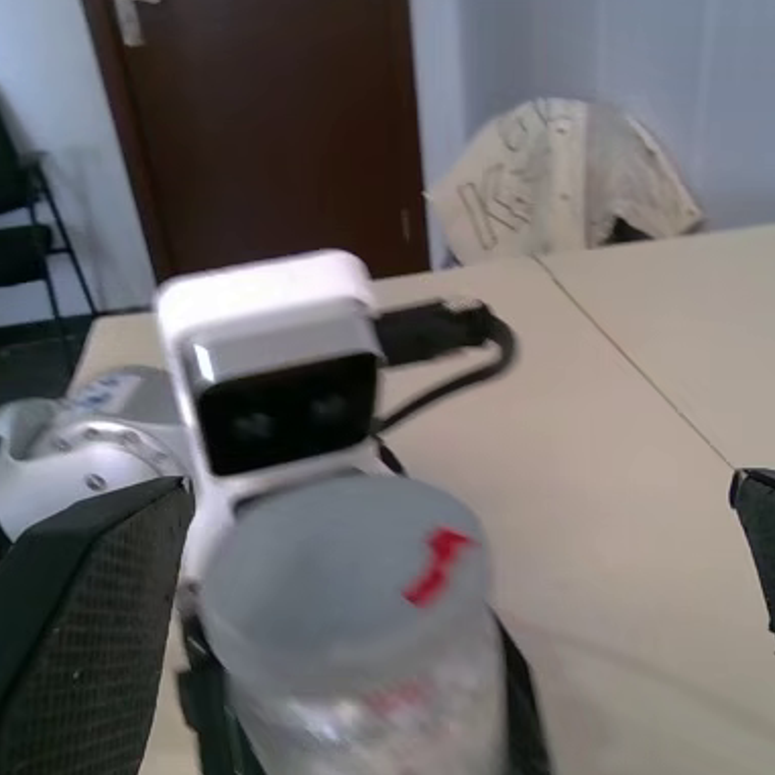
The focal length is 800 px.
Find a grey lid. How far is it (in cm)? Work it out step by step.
Pixel: (342, 576)
Edges: (203, 620), (484, 544)
Span in pixels = √((484 - 203)² + (620 - 544)²) = 291 px
Real span ≈ 4.6 cm
Distance from the camera = focal length · real span / span in pixels = 800 · 4.6 / 291 = 12.6 cm
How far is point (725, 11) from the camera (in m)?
1.008
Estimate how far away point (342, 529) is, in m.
0.136
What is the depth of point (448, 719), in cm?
12.1
